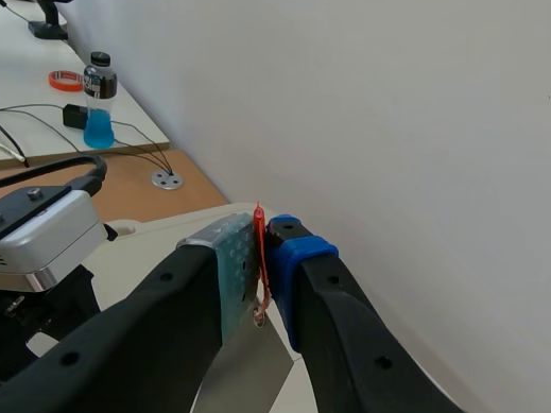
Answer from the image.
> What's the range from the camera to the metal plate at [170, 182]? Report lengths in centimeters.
Roughly 99.4 cm from the viewpoint.
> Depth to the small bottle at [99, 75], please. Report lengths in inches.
34.6 in.
